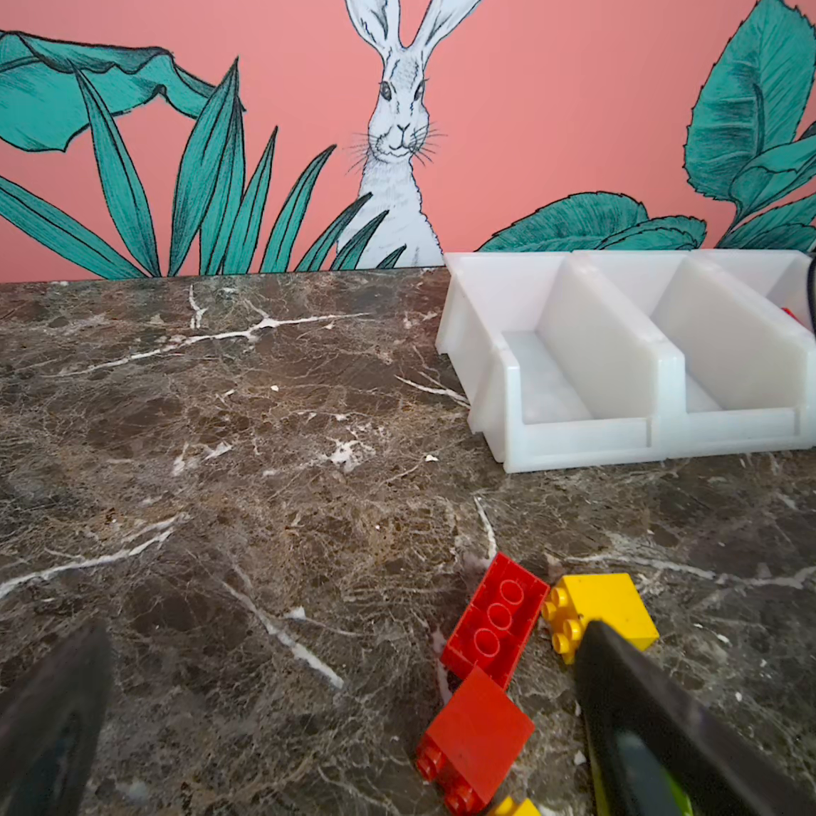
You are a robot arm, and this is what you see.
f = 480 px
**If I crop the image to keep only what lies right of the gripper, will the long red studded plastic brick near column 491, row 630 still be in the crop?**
Yes

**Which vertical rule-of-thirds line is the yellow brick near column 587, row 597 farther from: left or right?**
Left

